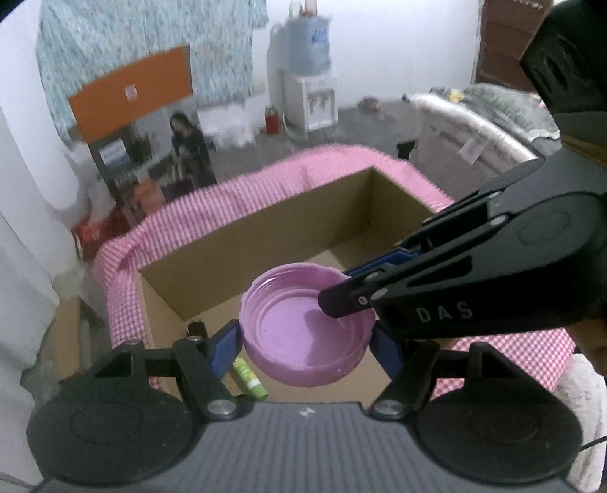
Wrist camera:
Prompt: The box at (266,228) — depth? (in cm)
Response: 32.6 cm

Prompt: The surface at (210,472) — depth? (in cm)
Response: 3.9 cm

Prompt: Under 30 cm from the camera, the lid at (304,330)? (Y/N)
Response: Y

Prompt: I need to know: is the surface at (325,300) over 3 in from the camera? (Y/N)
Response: Y

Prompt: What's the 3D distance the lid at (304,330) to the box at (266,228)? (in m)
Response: 0.200 m

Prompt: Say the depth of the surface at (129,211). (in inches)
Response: 39.9 in

